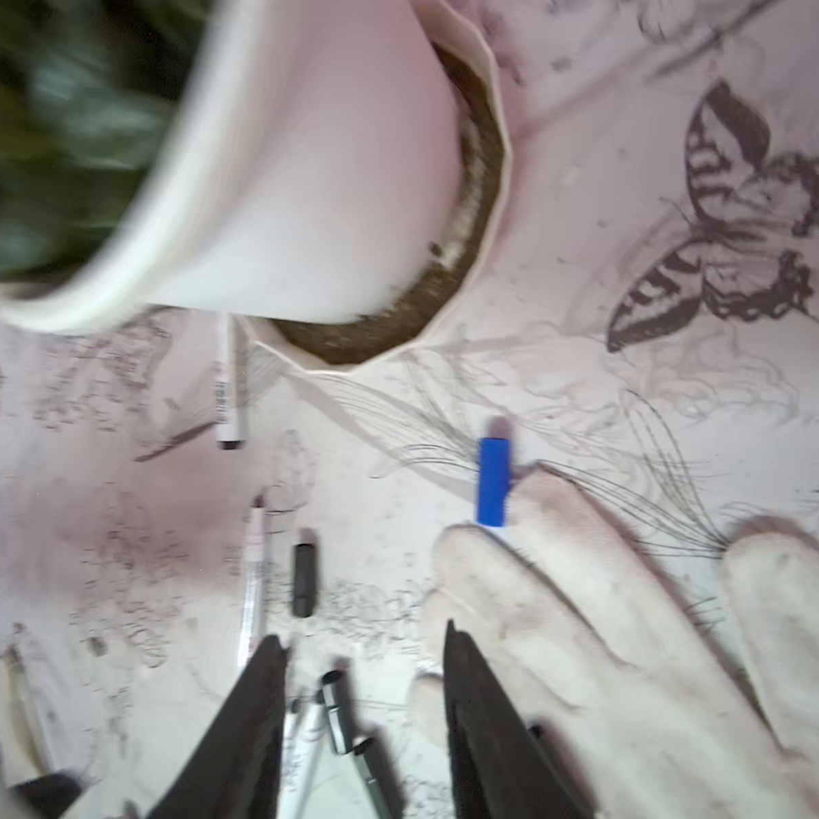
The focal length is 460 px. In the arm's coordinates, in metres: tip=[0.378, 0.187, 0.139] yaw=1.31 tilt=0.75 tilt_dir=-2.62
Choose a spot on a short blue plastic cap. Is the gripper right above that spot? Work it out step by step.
Short blue plastic cap: pixel (492, 482)
Spot straight below the gripper: (509, 535)
Offset right in the image ≈ -0.006 m
Offset up in the image ≈ 0.020 m
Image right, in the arm's axes = (cos(yaw), sin(yaw)) = (cos(1.31), sin(1.31)) = (0.258, 0.966)
Image up, in the arm's axes = (-sin(yaw), cos(yaw)) = (-0.966, 0.258)
Move = offset right × image right + offset up × image up = -0.006 × (0.258, 0.966) + 0.020 × (-0.966, 0.258) = (-0.021, -0.001) m
Goal = tip + move = (0.378, 0.187) + (-0.021, -0.001) = (0.357, 0.186) m
Length of the move = √((-0.021)² + (-0.001)²) = 0.021 m
Lined up (within 0.02 m)? 0.021 ≥ 0.02, so no
